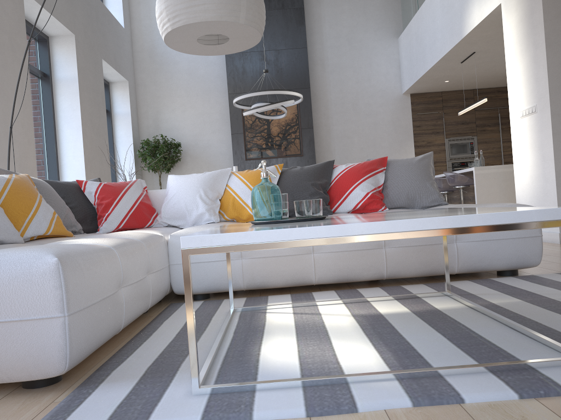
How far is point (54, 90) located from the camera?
6388 millimetres

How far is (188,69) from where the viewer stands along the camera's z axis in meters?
9.15

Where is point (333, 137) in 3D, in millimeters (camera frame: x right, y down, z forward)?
(997, -1369, 9165)

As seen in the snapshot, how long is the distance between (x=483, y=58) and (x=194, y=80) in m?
5.03

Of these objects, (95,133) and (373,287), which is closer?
(373,287)

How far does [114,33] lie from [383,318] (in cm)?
763

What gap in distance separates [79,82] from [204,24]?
4642mm

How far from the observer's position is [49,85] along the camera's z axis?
6.33 m

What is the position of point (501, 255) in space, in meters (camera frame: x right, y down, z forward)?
(1.27, 0.26, 2.78)

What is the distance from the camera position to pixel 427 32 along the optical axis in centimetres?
752

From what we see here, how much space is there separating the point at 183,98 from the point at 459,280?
735 centimetres

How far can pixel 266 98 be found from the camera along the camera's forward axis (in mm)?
8835

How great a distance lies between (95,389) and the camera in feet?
4.67

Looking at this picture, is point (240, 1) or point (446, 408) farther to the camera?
point (240, 1)

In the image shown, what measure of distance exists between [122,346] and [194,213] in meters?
1.56

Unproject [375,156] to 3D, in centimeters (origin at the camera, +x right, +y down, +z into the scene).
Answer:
(179, -102, 917)

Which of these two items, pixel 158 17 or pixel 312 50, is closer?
pixel 158 17

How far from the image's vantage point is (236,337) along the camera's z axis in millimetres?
1892

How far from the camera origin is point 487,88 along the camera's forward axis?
361 inches

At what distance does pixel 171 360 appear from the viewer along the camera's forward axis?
5.43 ft

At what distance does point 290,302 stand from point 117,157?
6.98 metres

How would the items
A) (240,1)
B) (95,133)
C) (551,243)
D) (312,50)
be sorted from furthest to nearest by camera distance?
(312,50) > (95,133) > (551,243) > (240,1)

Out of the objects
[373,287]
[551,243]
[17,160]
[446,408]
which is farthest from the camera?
[17,160]
